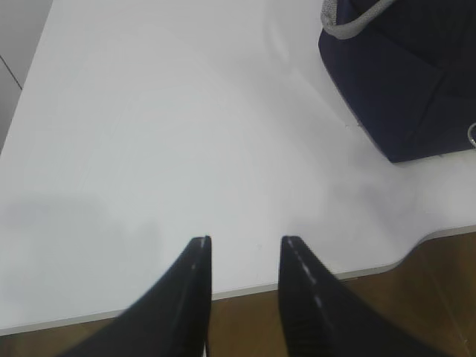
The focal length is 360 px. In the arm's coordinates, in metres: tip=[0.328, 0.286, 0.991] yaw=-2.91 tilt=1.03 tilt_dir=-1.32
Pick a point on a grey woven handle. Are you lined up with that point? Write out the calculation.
Grey woven handle: at (344, 31)
Going straight down, the gripper lands: below the picture
Offset right in the picture ~ 0.099 m
Offset up in the picture ~ 0.284 m
Picture right, in the arm's axes = (cos(yaw), sin(yaw)) = (cos(-2.91), sin(-2.91)) = (-0.973, -0.230)
Picture up, in the arm's axes = (-sin(yaw), cos(yaw)) = (0.230, -0.973)
Move = offset right * picture right + offset up * picture up = 0.099 * (-0.973, -0.230) + 0.284 * (0.230, -0.973) = (-0.031, -0.299) m
Goal = tip + move = (0.328, 0.286) + (-0.031, -0.299) = (0.297, -0.013) m
Distance to move = sqrt((-0.031)**2 + (-0.299)**2) = 0.301 m
Lined up (within 0.02 m)? 0.301 >= 0.02, so no
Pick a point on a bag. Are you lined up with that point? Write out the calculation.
Bag: at (399, 57)
Going straight down, the gripper lands: below the picture
Offset right in the picture ~ 0.141 m
Offset up in the picture ~ 0.241 m
Picture right, in the arm's axes = (cos(yaw), sin(yaw)) = (cos(-2.91), sin(-2.91)) = (-0.973, -0.230)
Picture up, in the arm's axes = (-sin(yaw), cos(yaw)) = (0.230, -0.973)
Move = offset right * picture right + offset up * picture up = 0.141 * (-0.973, -0.230) + 0.241 * (0.230, -0.973) = (-0.082, -0.267) m
Goal = tip + move = (0.328, 0.286) + (-0.082, -0.267) = (0.246, 0.019) m
Distance to move = sqrt((-0.082)**2 + (-0.267)**2) = 0.279 m
Lined up (within 0.02 m)? 0.279 >= 0.02, so no
